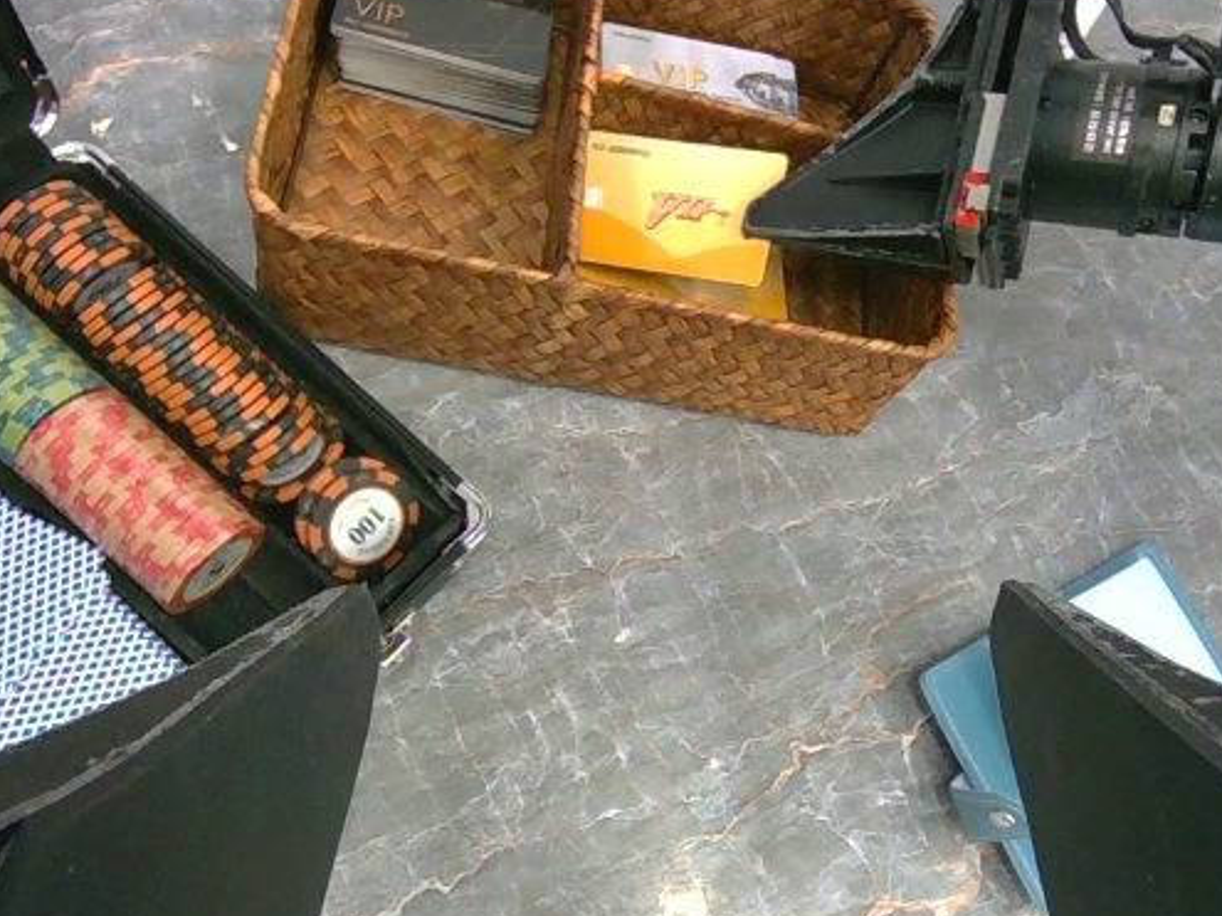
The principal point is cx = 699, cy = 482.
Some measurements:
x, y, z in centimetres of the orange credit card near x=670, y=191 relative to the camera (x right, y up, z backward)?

(-1.2, 11.5, -42.3)

